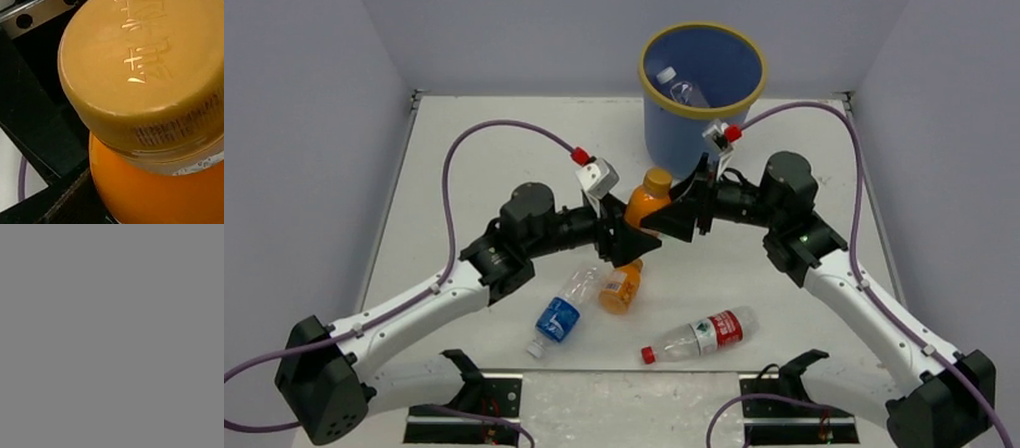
1. Give the depth of the spot at pixel 214,182 relative to the camera.
(A) 0.034 meters
(B) 0.050 meters
(C) 0.107 meters
(D) 0.073 meters
(C)
2. Give the depth of the spot at pixel 89,109 relative to the camera.
(A) 0.303 meters
(B) 0.200 meters
(C) 0.132 meters
(D) 0.087 meters
(D)
3. Give the depth of the spot at pixel 223,121 relative to the camera.
(A) 0.089 meters
(B) 0.055 meters
(A)
4. Give the depth of the spot at pixel 3,222 relative to the camera.
(A) 0.091 meters
(B) 0.369 meters
(C) 0.183 meters
(A)
5. Give the depth of the spot at pixel 39,106 relative to the camera.
(A) 0.355 meters
(B) 0.163 meters
(C) 0.774 meters
(D) 1.689 meters
(B)
6. Give the depth of the spot at pixel 132,77 relative to the camera.
(A) 0.399 meters
(B) 0.186 meters
(C) 0.086 meters
(C)
7. Along the viewing direction, how far away is the spot at pixel 102,103?
(A) 0.085 meters
(B) 0.141 meters
(A)
